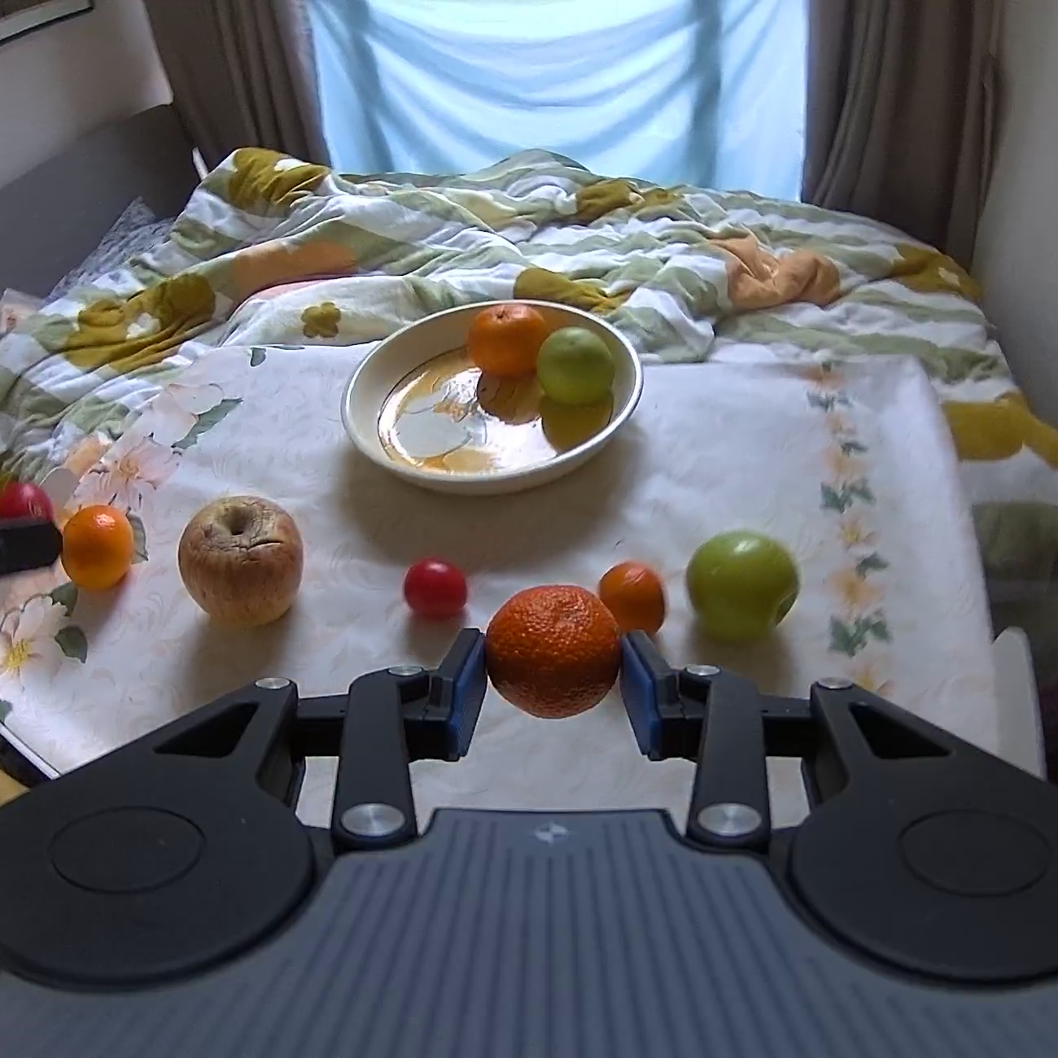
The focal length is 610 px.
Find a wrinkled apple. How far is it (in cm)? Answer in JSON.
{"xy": [242, 560], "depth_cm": 26.6}
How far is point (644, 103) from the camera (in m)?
1.261
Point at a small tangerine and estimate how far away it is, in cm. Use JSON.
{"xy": [631, 596], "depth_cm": 27.0}
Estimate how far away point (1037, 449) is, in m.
0.454
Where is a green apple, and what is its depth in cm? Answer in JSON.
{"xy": [740, 584], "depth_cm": 25.5}
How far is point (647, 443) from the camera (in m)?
0.379
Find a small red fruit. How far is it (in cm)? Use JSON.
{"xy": [435, 584], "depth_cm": 28.8}
